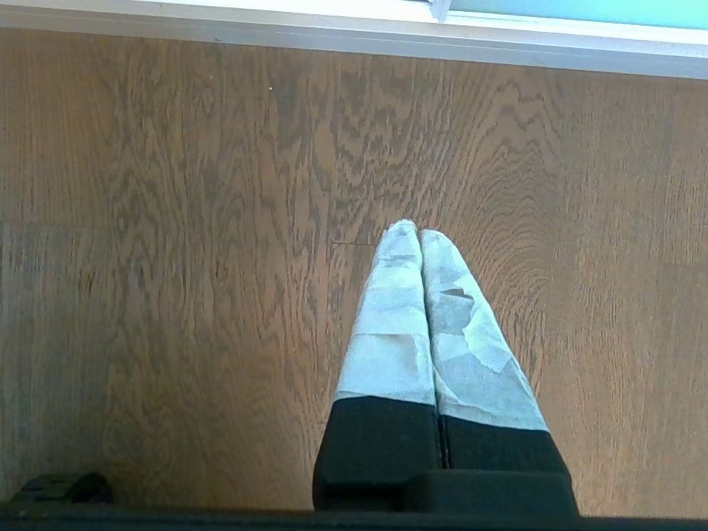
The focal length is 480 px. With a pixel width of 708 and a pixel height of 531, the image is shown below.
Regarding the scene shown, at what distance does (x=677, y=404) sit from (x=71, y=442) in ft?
2.411

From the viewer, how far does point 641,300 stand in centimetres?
55.2

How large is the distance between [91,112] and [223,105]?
151 mm

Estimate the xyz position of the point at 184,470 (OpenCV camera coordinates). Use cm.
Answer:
(-20.3, 24.7, 57.7)

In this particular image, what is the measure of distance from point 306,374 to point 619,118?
18.53 inches

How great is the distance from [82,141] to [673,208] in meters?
0.693

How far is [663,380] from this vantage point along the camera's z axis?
560 mm

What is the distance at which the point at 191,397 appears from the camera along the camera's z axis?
57.1 centimetres

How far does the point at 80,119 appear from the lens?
0.555 m

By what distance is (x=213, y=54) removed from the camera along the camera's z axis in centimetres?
54.6

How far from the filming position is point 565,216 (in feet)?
1.791

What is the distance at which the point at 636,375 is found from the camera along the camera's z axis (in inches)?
22.03

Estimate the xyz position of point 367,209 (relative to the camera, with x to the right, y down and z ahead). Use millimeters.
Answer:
(16, -64, 552)

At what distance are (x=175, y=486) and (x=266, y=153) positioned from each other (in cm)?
41.3

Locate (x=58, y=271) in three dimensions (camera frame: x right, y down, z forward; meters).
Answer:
(-0.345, 0.007, 0.566)

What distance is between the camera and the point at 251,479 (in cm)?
57.6

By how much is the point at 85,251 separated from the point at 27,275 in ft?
0.245

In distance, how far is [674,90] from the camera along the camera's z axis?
533mm
